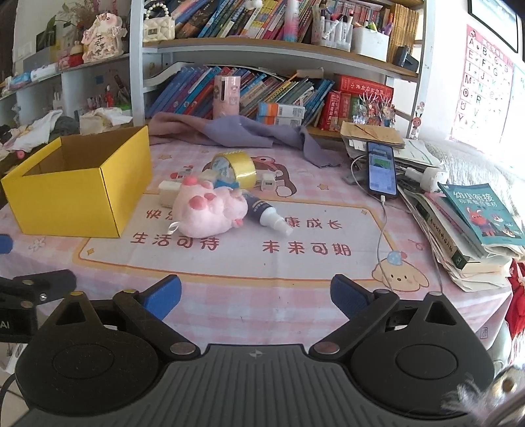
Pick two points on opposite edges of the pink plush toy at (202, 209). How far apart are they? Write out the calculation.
True span ≈ 10.3 cm
Endpoints: (174, 201), (242, 221)
Span in pixels = sqrt((242 - 174)^2 + (221 - 201)^2) = 71 px
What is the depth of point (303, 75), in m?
0.75
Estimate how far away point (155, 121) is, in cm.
65.8
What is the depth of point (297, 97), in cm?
74.8
